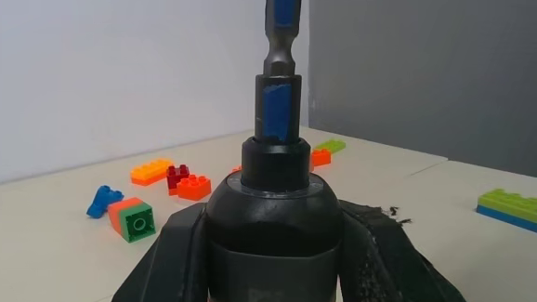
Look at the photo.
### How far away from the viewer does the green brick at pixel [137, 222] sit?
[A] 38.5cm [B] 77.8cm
A

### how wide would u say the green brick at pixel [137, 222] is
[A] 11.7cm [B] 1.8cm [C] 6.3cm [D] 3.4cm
D

